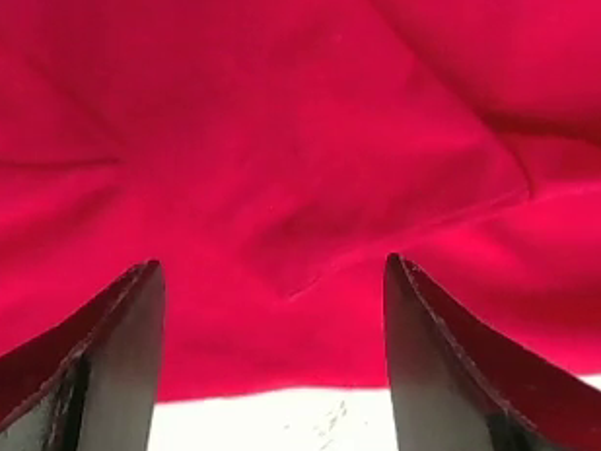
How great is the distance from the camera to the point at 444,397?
9.3cm

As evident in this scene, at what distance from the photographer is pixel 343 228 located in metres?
0.206

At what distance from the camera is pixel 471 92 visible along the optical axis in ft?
0.629

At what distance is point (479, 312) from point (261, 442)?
0.278ft

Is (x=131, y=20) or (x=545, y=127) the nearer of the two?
(x=131, y=20)

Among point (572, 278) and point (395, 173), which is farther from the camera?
point (572, 278)

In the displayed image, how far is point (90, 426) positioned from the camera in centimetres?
9.1

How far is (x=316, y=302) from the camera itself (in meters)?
0.223

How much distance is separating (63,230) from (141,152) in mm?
29

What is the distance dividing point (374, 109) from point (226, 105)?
0.037m

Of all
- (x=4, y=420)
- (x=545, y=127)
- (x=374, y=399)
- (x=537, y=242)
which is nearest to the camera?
(x=4, y=420)

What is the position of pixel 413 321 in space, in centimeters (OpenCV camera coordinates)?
(1.7, 1.4, 11.4)

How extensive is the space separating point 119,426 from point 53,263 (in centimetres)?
9.2

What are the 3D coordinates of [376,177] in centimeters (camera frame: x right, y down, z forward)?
(2.0, -1.3, 20.1)

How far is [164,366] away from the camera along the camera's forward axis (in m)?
0.221

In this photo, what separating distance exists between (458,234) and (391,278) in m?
0.088

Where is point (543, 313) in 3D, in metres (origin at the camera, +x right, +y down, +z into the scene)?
(0.077, 0.028, 0.247)

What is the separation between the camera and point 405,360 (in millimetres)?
120

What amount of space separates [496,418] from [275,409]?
0.181m

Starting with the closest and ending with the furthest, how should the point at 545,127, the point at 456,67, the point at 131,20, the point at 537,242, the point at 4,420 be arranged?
the point at 4,420, the point at 131,20, the point at 456,67, the point at 545,127, the point at 537,242

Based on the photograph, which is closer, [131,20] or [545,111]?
[131,20]

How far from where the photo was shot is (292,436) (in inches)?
10.27

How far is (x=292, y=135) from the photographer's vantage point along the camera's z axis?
186 millimetres
